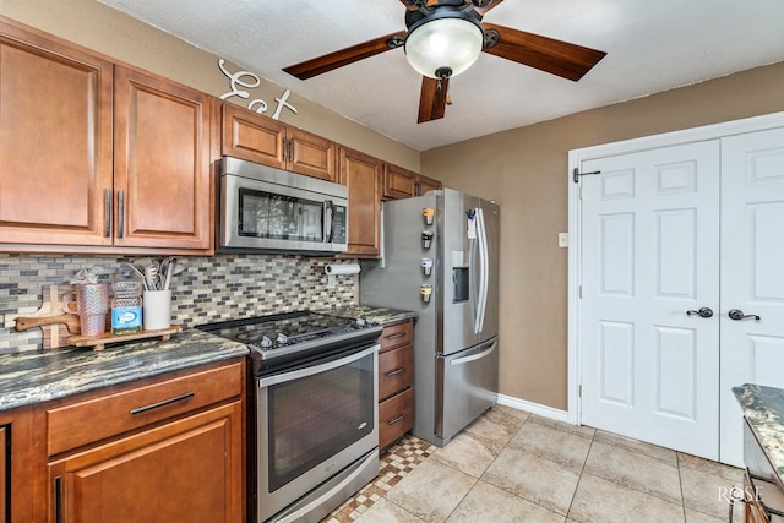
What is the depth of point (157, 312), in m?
1.619
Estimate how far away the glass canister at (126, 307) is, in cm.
154.7
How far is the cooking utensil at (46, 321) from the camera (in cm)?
145.2
